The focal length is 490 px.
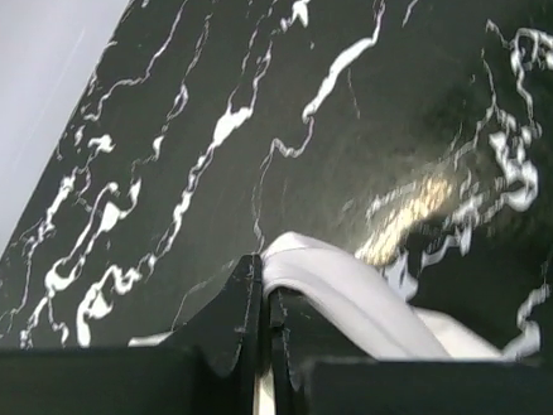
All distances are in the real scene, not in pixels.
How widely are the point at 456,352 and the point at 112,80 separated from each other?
255 mm

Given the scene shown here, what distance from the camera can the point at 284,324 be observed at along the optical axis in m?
0.094

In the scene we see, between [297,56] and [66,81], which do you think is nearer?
[297,56]

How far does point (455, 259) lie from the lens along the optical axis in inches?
8.38

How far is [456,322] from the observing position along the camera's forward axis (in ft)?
0.700

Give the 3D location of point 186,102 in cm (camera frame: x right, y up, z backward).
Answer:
(-5.2, 6.1, -28.5)

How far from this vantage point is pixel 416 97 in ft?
0.720

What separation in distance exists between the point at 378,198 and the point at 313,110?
0.055m

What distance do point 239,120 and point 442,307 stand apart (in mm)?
140

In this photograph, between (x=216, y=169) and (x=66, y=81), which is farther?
(x=66, y=81)

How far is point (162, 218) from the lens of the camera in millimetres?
297

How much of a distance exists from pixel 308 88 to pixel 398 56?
0.046m

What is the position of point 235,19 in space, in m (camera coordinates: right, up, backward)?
(-0.022, 0.102, -0.266)

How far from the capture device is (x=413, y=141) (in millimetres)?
220

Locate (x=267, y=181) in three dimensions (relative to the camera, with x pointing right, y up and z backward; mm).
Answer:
(-5, 14, -260)

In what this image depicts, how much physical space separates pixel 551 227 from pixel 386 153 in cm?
7.4

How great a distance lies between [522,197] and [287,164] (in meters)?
0.110

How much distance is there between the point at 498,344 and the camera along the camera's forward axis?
0.205 meters

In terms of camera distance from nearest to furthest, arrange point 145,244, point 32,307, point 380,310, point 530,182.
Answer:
point 380,310, point 530,182, point 145,244, point 32,307

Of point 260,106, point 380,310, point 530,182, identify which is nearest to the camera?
point 380,310

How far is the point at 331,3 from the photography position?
0.781ft

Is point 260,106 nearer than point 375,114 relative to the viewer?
No

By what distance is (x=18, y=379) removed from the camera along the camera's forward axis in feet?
0.108
